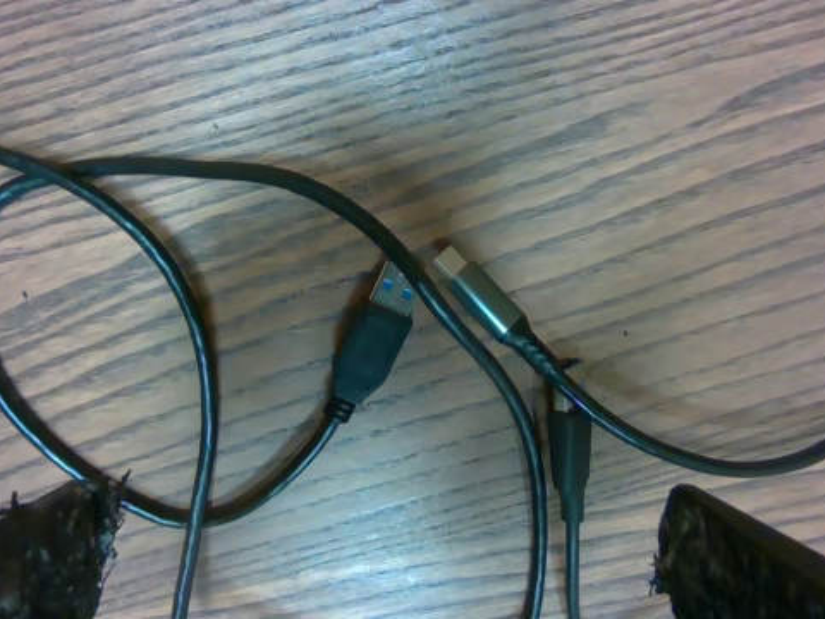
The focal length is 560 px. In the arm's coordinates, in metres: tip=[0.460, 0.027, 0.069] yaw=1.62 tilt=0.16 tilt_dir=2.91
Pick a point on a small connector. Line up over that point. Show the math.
Small connector: pixel (380, 329)
Going straight down, the gripper lands at: (382, 371)
Gap right in the picture ≈ 0.000 m
Gap up in the picture ≈ 0.012 m
Picture right, in the arm's axes = (cos(yaw), sin(yaw)) = (cos(1.62), sin(1.62)) = (-0.049, 0.999)
Picture up, in the arm's axes = (-sin(yaw), cos(yaw)) = (-0.999, -0.049)
Move = gap right × picture right + gap up × picture up = 0.000 × (-0.049, 0.999) + 0.012 × (-0.999, -0.049) = (-0.012, -0.001) m
Goal = tip + move = (0.460, 0.027) + (-0.012, -0.001) = (0.448, 0.026) m
Length of the move = √((-0.012)² + (-0.001)²) = 0.012 m
Lined up to begin with (within 0.02 m)? 0.012 < 0.02, so yes
